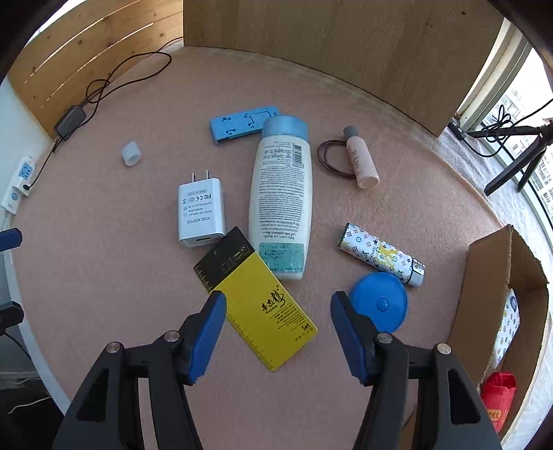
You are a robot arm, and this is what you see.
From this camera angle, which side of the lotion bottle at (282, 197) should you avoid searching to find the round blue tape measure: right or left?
left
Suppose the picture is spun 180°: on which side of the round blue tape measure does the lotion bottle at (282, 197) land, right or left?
right
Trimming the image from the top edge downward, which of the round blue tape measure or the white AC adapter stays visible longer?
the round blue tape measure
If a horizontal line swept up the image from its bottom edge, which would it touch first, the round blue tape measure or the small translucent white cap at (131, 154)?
the round blue tape measure
